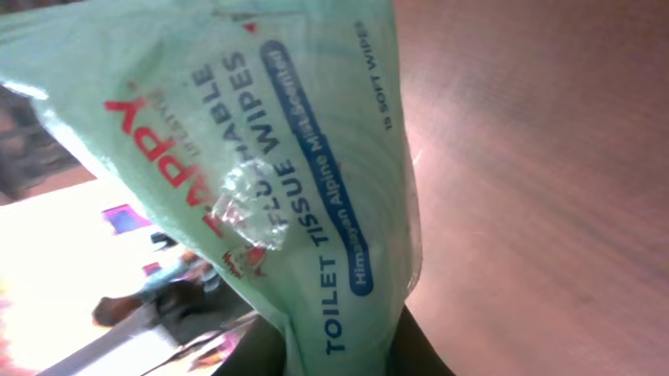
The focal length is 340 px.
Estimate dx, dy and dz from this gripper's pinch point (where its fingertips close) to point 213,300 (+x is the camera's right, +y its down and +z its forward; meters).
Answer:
(-0.165, 0.124, 0.378)

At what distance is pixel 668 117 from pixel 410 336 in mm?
81

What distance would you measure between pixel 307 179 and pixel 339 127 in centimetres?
1.3

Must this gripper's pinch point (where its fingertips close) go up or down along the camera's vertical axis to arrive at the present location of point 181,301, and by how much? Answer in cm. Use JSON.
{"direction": "down", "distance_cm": 12.1}

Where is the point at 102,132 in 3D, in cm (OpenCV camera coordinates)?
(-5.0, -1.2, 7.4)

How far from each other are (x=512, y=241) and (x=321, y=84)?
0.102 meters

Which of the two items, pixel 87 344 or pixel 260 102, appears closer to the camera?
pixel 260 102

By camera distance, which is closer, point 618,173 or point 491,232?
point 618,173

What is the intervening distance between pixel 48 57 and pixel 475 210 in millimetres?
145

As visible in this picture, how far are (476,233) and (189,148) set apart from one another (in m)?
0.121

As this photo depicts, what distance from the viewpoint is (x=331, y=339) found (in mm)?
68

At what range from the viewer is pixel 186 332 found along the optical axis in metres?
0.469

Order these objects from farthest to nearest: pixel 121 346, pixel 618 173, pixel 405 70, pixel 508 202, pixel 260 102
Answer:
1. pixel 121 346
2. pixel 405 70
3. pixel 508 202
4. pixel 618 173
5. pixel 260 102

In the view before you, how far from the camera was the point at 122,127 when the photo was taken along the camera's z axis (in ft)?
0.244

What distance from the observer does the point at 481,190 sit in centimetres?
13.6

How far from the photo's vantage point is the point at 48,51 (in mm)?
75

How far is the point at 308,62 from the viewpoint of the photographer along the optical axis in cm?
7.3

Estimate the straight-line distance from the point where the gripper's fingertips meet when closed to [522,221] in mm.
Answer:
79

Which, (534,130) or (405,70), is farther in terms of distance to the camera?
(405,70)

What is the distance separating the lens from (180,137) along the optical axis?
0.075m

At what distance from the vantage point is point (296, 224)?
7.2 cm

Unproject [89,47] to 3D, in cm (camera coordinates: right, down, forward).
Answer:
(-5.4, -3.1, 7.5)

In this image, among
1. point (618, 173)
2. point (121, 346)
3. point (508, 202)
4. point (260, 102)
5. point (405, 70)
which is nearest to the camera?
point (260, 102)

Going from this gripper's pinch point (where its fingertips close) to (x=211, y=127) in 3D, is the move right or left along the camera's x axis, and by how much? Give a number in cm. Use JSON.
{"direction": "left", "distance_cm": 2.6}

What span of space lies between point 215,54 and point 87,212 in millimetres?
2837

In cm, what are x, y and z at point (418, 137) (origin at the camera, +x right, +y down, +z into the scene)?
(4.0, -2.3, 15.7)

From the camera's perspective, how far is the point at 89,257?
2400 mm
